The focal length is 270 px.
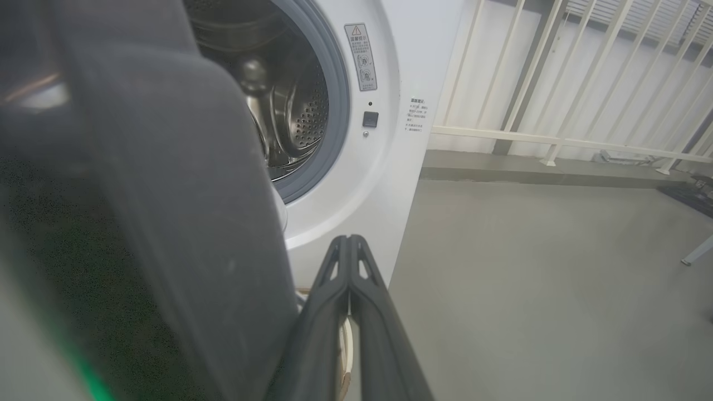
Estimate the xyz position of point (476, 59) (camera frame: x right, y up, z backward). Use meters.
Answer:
(0.523, 0.597, -1.183)

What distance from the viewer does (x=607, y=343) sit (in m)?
0.625

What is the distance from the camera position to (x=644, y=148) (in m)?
1.484

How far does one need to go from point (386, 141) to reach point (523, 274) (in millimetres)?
680

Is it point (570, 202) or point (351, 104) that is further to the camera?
point (570, 202)

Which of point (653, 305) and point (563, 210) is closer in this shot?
point (653, 305)

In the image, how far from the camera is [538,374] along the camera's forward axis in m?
0.545

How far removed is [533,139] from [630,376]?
3.769ft

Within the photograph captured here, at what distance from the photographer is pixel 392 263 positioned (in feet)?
1.721

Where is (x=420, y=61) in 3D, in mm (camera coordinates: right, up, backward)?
(80, 169, -343)

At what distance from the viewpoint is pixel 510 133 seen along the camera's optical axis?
1360 mm

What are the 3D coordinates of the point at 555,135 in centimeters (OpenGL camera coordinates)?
(103.6, 31.9, -140.8)

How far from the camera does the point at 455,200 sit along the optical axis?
1.160 m

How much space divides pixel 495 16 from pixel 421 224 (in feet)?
3.022

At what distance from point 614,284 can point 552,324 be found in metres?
0.344

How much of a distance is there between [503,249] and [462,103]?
716 millimetres

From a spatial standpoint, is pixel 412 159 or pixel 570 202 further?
pixel 570 202

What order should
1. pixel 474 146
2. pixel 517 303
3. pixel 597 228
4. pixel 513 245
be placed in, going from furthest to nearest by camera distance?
1. pixel 474 146
2. pixel 597 228
3. pixel 513 245
4. pixel 517 303

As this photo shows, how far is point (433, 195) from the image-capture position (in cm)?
116.3

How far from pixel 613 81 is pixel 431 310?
145.0cm

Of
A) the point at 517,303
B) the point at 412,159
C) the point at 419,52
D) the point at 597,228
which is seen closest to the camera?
the point at 419,52

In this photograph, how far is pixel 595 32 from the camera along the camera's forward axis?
3.764 feet

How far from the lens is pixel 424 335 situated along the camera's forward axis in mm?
594
